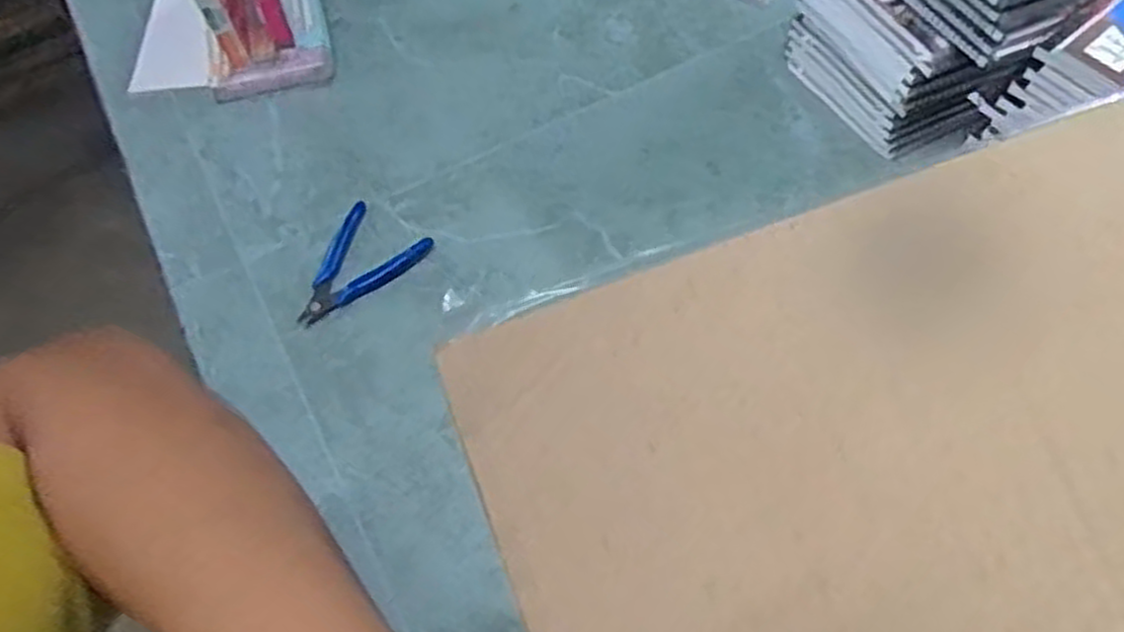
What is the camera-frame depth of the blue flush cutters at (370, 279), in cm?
67.7
